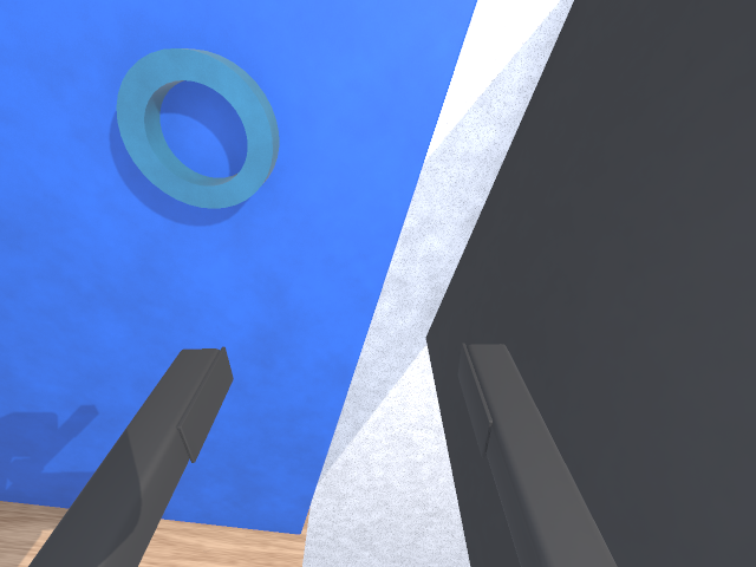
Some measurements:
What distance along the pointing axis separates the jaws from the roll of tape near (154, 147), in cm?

21 cm

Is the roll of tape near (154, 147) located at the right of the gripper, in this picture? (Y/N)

N

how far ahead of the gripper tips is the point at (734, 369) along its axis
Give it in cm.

17 cm

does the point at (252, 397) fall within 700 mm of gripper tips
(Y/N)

Y

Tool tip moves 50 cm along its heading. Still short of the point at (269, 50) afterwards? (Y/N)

N

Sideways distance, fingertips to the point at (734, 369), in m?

right 0.35 m

